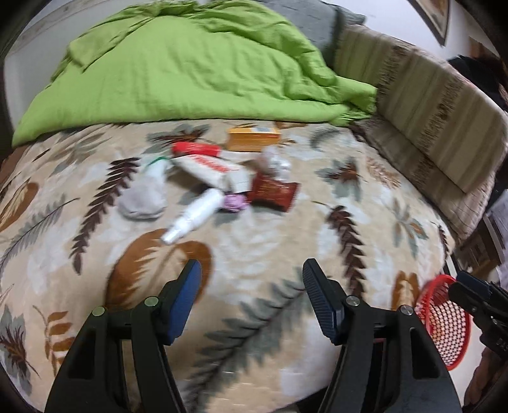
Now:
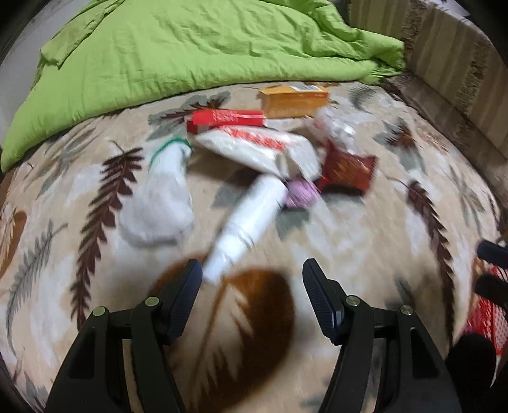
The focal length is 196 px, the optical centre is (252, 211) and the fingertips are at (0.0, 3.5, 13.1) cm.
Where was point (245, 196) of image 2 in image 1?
[198, 199]
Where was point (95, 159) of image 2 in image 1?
[104, 159]
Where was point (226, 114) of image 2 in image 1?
[196, 146]
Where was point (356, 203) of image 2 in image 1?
[276, 214]
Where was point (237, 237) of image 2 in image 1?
[186, 220]
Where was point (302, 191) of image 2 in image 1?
[235, 201]
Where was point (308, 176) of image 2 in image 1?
[240, 191]
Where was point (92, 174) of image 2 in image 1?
[101, 169]
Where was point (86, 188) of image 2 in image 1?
[96, 178]
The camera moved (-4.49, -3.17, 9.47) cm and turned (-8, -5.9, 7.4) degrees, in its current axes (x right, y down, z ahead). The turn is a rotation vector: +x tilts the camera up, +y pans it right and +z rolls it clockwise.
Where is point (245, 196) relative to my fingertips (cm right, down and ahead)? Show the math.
Match in image 1: (198, 199)
Lens distortion: too large to triangulate
Depth by eye ≈ 15.7 cm
Right of the camera = (x - centre x) · depth / focal length = (245 - 252) · 15.7 / 196 = -0.6 cm
Down from the camera = (y - centre y) · depth / focal length = (196 - 211) · 15.7 / 196 = -1.2 cm
Offset = (right, down, depth) - fingertips = (-0.6, -1.2, 15.7) - (0.0, 3.5, 13.1) = (-0.6, -4.7, 2.6) cm
Between the fingers? no
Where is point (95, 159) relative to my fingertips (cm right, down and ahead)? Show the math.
Match in image 1: (104, 159)
Lens distortion: too large to triangulate
Depth by eye ≈ 18.2 cm
Right of the camera ≈ -19.9 cm
Down from the camera ≈ -6.5 cm
Offset = (right, down, depth) - fingertips = (-19.9, -6.5, 18.2) - (0.0, 3.5, 13.1) = (-19.9, -10.0, 5.1) cm
Between the fingers? no
